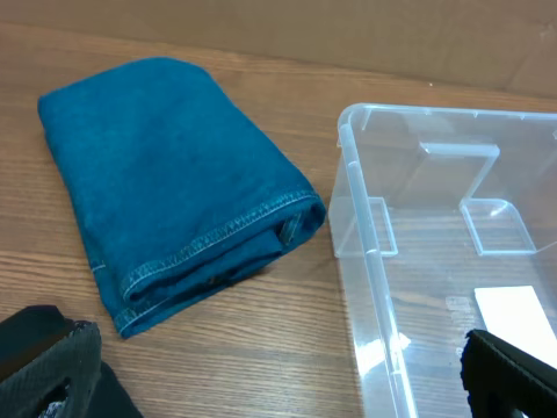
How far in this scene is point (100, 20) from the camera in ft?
1.839

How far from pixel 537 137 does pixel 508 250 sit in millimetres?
132

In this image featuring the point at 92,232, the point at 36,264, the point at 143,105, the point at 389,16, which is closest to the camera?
the point at 92,232

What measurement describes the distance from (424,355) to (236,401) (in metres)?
0.181

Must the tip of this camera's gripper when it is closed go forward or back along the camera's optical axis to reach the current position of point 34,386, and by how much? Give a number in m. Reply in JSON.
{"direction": "back", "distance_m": 0.024}

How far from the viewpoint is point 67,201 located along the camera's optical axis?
1.338 feet

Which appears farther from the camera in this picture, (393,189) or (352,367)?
(393,189)

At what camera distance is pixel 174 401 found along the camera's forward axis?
12.36 inches

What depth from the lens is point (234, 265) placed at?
33.4cm

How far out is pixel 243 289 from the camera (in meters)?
0.375

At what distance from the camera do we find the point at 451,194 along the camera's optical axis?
43.7 cm

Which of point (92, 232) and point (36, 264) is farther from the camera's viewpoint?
point (36, 264)

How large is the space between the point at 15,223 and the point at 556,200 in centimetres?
58.1

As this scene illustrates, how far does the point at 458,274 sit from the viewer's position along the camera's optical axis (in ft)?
1.344

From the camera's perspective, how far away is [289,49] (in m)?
0.583

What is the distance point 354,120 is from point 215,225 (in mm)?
158

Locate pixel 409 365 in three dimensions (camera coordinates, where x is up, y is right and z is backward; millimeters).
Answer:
(-147, 123, -352)

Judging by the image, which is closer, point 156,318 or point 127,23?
point 156,318

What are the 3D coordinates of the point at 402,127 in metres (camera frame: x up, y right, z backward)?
(0.078, 0.118, -0.361)

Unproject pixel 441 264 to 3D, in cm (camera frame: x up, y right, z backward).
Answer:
(-6.1, 18.0, -41.5)

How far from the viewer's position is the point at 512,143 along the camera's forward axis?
0.385 m

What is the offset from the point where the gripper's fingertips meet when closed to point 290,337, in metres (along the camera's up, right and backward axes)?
(-0.087, 0.012, -0.259)

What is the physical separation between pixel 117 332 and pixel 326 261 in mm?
214

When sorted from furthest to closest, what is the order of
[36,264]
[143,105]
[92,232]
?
[143,105]
[36,264]
[92,232]

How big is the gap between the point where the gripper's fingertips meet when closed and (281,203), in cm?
25.7

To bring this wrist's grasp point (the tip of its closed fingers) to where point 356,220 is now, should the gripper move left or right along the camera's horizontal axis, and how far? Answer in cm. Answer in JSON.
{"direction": "right", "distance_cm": 5.9}

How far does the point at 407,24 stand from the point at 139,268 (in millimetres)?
496
